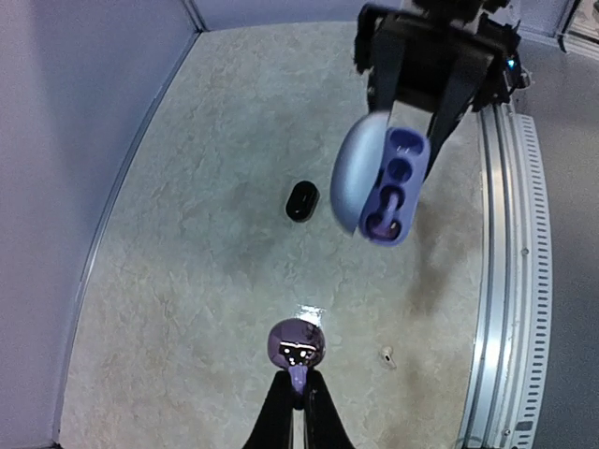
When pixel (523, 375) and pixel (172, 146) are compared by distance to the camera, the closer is pixel (523, 375).
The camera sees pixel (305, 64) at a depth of 64cm.
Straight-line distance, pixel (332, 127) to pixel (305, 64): 20cm.
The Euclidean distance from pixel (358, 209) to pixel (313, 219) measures 36cm.
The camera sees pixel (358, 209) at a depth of 14cm.
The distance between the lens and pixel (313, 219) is 50cm.
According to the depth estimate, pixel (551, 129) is 47cm from the camera.
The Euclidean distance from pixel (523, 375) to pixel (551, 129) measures 45cm.
